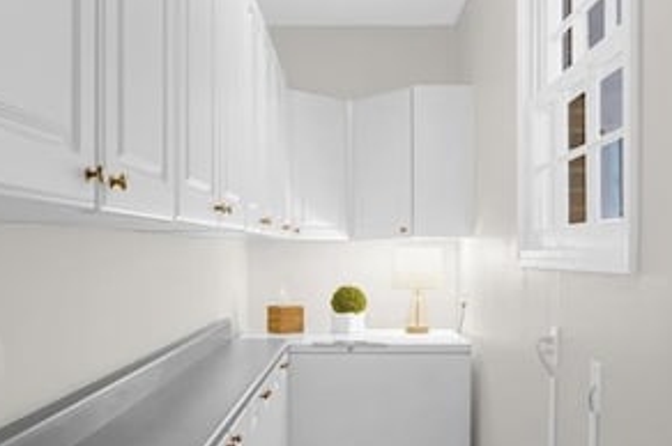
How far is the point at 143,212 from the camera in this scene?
4.47 ft

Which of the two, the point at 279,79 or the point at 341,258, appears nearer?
the point at 279,79

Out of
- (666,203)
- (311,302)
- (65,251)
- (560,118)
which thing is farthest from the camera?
(311,302)

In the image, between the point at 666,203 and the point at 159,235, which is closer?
the point at 666,203

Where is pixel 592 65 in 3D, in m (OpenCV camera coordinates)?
(0.72, -0.44, 2.10)

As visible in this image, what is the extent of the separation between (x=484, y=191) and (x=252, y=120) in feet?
4.51

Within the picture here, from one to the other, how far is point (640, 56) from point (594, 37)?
71 cm

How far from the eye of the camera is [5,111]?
83cm

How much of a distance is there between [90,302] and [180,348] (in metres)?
0.81

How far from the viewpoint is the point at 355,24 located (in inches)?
175

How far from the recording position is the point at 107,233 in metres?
2.08

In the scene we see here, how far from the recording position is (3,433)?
4.60 feet

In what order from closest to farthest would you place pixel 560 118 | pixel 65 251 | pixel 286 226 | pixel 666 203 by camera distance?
pixel 666 203 → pixel 65 251 → pixel 560 118 → pixel 286 226

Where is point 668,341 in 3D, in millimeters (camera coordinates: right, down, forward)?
(656, 234, 1467)

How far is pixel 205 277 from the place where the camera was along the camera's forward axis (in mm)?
3338

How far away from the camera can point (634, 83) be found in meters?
1.65

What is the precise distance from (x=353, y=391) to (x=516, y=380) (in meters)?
1.00

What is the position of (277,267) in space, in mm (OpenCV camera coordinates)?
(-348, 269, 4431)

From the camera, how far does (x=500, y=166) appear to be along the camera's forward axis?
3.21 metres

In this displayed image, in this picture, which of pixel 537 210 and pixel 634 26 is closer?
pixel 634 26

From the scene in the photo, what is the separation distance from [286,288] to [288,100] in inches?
44.7

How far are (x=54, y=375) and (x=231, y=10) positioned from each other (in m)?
1.23

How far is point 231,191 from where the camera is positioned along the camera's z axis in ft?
7.40
